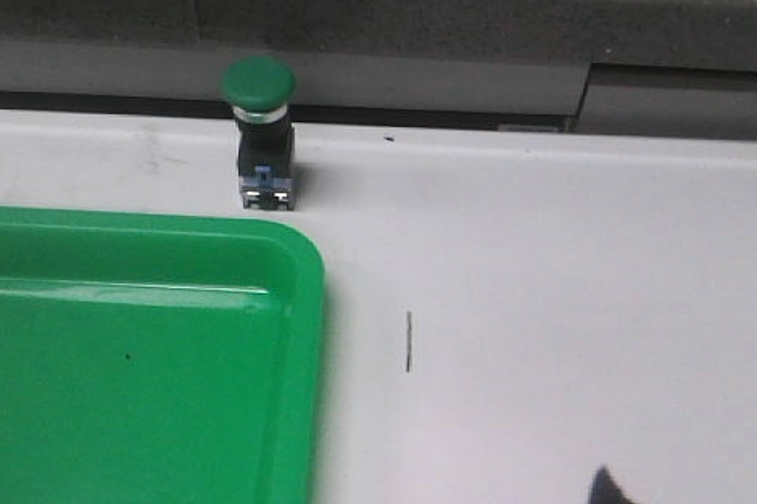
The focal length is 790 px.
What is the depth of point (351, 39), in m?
0.44
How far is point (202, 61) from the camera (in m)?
0.47
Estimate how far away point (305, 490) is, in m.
0.35
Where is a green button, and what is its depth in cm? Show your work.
Position in the image: (256, 82)
Edges: (223, 84), (293, 84)
Span in the image = 293 − 223 = 70 px
True span ≈ 3.5 cm
Depth = focal length × true span ÷ span in the image = 790 × 3.5 ÷ 70 = 39.5 cm
